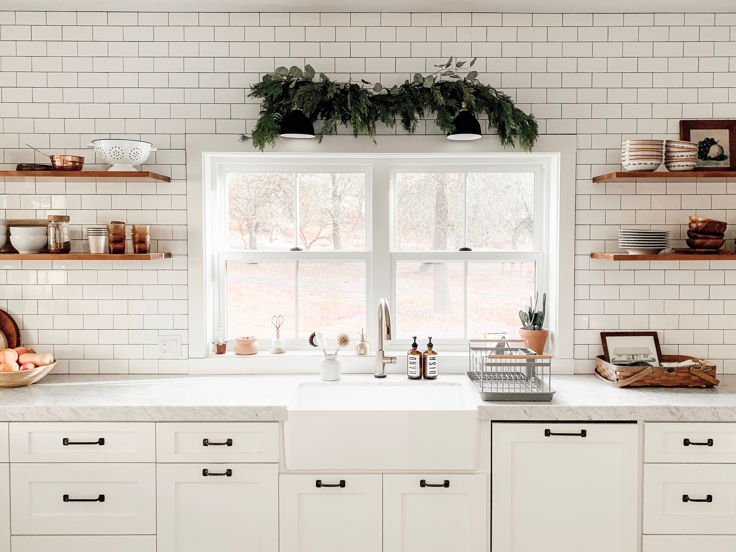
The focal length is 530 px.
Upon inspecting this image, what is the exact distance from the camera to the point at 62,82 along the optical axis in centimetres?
272

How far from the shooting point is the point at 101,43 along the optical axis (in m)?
2.71

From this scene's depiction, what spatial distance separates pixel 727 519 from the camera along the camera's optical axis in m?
2.21

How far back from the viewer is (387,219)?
2.88 meters

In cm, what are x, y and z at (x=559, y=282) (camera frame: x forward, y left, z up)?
(274, -100, -3)

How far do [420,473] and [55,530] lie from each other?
5.17 ft

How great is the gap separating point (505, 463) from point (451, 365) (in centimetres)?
66

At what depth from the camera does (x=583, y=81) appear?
2.68 meters

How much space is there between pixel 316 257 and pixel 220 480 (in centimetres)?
124

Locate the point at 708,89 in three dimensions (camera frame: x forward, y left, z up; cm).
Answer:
(267, -175, 96)

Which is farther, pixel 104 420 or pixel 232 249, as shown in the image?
pixel 232 249

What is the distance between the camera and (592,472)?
7.30 ft

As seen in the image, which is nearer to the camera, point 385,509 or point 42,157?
point 385,509

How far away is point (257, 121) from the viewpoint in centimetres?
269

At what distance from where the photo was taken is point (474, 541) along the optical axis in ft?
7.35

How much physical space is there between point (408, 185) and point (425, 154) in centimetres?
25

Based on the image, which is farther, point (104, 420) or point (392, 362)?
point (392, 362)

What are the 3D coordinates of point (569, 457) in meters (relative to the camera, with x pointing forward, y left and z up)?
(2.23, -0.86, -0.77)

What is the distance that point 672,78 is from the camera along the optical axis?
8.75 feet

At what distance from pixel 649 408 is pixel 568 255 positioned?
2.81 ft

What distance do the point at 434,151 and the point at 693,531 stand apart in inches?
81.7
